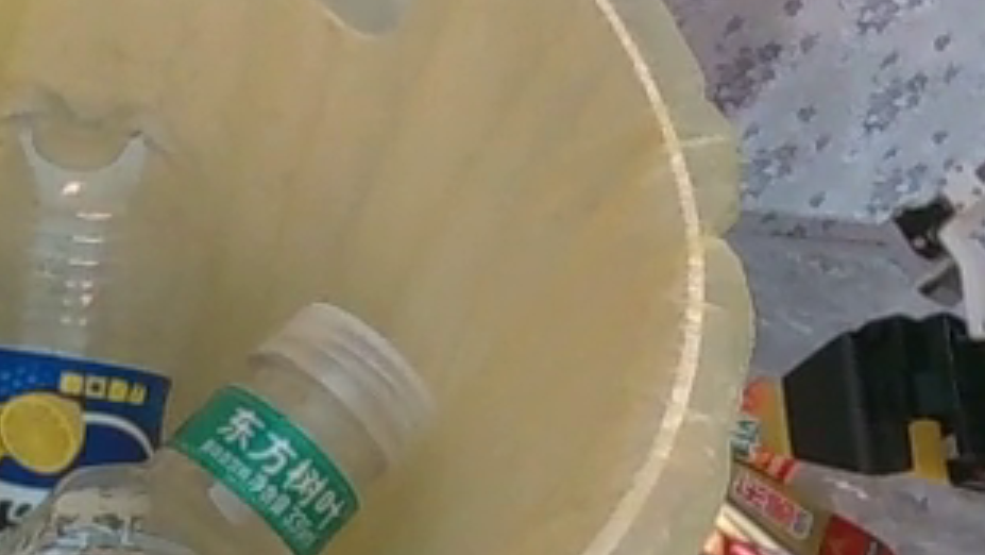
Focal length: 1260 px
### To keep a tool well away from the blue-and-yellow label at x=4, y=419, on which side of the green-and-white label at x=237, y=435 should it wait, right or left in the image?
right

### Suppose each object is pasted where the other one was. Is the blue-and-yellow label at x=4, y=419 now to the right or left of the green-and-white label at x=237, y=435?
right

